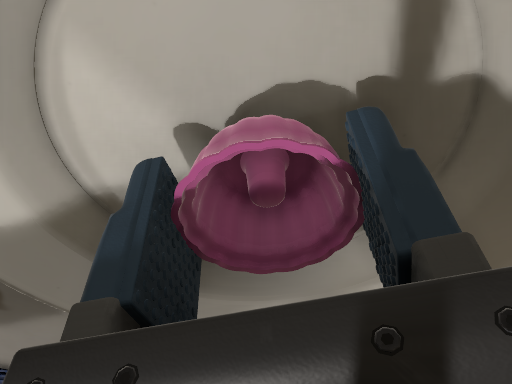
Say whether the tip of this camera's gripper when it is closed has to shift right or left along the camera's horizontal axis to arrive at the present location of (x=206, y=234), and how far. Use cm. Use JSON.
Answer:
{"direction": "left", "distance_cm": 2.0}

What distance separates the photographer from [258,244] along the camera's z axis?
141 millimetres

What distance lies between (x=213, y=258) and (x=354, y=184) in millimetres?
54

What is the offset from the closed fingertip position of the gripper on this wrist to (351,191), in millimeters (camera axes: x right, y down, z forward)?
(25, 5, -14)

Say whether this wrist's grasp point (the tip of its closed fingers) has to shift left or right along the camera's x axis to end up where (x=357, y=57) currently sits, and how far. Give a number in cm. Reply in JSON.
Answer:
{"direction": "right", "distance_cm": 3.0}

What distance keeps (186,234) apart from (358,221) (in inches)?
2.15

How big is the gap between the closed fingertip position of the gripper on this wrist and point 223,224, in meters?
0.02

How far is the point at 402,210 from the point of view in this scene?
8.3 cm

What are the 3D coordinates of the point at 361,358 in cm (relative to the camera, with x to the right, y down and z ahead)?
(1.6, 2.5, 5.8)

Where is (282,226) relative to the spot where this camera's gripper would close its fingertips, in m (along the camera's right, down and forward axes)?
(0.007, 0.018, 0.014)

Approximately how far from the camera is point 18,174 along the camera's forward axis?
0.472ft

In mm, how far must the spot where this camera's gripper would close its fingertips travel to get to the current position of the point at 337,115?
37

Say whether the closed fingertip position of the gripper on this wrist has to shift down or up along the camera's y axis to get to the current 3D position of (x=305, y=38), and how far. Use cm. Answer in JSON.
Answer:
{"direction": "up", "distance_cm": 4.4}

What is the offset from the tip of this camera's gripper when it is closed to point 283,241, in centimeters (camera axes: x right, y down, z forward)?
(0.7, 2.3, 1.0)

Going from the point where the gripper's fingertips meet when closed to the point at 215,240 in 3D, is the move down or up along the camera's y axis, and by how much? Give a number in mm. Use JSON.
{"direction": "down", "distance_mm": 21}

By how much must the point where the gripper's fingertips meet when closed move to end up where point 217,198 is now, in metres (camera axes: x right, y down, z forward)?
(-0.017, 0.007, 0.010)

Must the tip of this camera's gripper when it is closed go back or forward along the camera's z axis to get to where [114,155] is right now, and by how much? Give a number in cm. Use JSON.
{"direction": "forward", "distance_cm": 2.1}

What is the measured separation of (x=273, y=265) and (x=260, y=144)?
5.5 cm

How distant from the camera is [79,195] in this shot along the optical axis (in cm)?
16.4

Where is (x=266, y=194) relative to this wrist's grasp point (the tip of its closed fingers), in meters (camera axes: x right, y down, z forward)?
(0.000, 0.006, -0.006)
